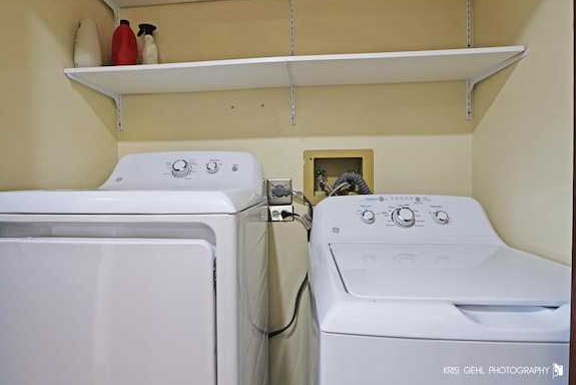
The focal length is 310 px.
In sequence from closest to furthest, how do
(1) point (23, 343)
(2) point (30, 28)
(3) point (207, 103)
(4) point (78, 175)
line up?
(1) point (23, 343) → (2) point (30, 28) → (4) point (78, 175) → (3) point (207, 103)

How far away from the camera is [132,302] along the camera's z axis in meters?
0.69

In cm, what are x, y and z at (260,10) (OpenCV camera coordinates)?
(-13, -85, 141)

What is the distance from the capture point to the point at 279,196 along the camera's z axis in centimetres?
142

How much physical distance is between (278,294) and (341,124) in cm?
85

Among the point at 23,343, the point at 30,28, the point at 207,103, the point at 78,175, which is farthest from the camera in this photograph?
the point at 207,103

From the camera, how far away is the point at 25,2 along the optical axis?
0.99 m

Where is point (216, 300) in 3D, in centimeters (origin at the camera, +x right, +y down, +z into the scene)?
(-16, 24, 69)

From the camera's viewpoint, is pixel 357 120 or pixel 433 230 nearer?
pixel 433 230

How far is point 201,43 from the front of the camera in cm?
144

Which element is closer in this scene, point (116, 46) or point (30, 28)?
point (30, 28)

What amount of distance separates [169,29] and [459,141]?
1449mm

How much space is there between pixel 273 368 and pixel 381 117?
4.15 ft

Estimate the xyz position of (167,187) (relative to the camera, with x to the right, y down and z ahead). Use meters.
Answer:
(-0.51, -0.02, 1.28)

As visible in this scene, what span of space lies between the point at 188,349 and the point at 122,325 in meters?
0.16

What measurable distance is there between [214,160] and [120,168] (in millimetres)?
428

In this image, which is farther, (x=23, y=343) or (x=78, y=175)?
(x=78, y=175)

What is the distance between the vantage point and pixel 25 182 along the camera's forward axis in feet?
3.26

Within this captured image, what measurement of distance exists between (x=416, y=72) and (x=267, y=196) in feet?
2.68

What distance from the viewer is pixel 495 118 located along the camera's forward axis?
1.20m

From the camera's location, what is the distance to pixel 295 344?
4.80ft

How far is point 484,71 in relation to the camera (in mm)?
1241

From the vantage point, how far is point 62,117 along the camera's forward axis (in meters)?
1.14
